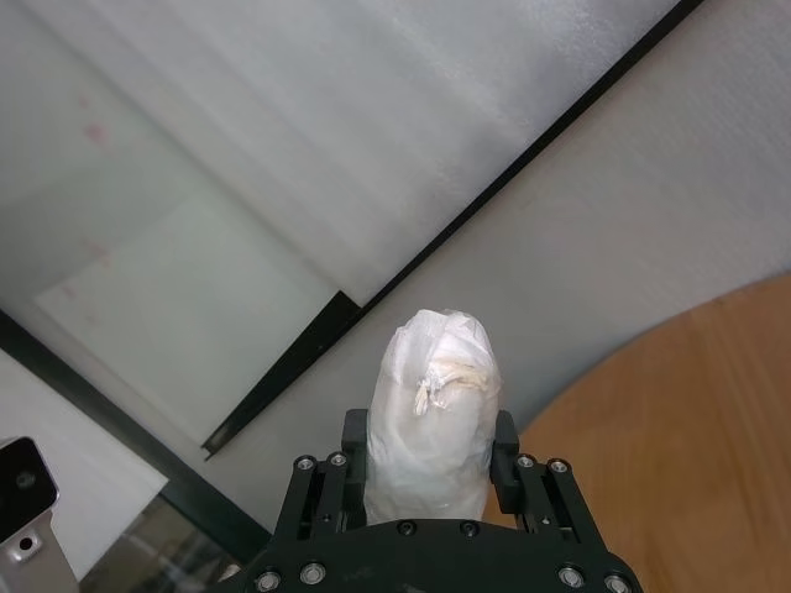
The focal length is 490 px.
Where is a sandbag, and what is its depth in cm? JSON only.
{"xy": [433, 409], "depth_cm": 13.6}
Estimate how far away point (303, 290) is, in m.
0.848
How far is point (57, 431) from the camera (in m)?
1.962
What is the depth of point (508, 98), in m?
0.455
